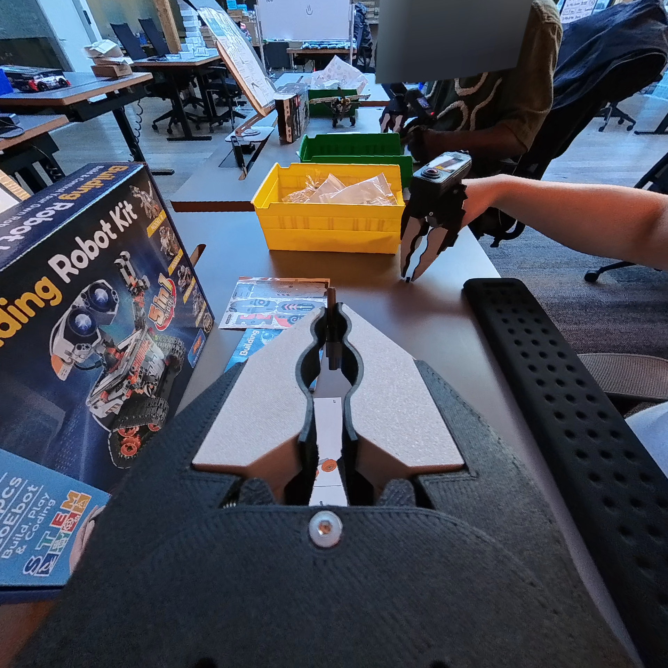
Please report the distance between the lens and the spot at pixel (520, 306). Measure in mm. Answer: 432 millimetres
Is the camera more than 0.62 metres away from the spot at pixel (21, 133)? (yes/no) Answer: Yes
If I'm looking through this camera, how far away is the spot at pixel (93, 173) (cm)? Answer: 25.9 centimetres
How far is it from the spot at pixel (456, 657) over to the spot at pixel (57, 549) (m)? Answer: 0.282 metres
